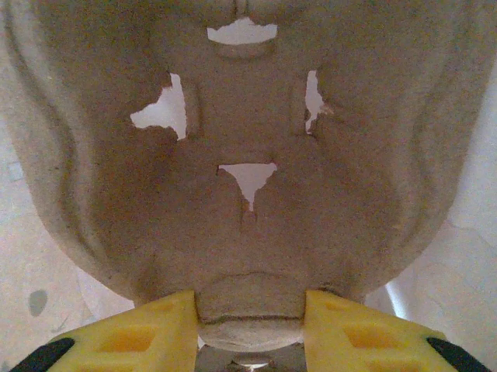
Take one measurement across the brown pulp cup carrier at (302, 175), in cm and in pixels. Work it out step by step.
True span ≈ 10.6 cm
Edge pixels: (26, 175), (458, 175)
Apparent span = 458 - 26 = 432 px
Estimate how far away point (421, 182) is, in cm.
7.8
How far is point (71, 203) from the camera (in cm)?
7.9
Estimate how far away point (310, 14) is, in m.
0.085
